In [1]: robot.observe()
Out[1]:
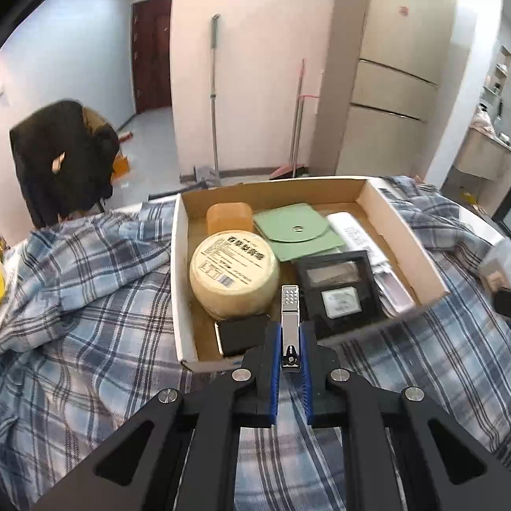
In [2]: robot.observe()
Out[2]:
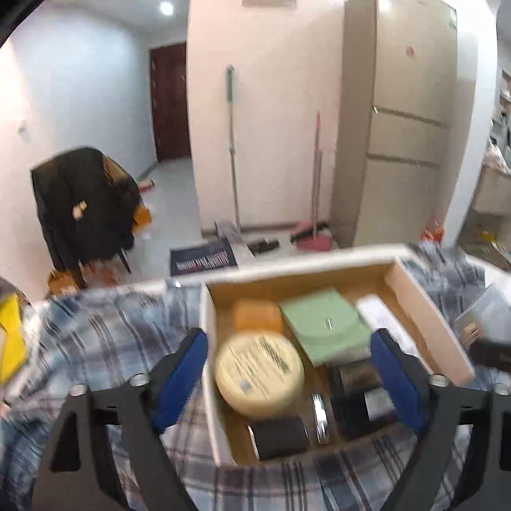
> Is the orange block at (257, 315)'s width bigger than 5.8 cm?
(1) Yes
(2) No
2
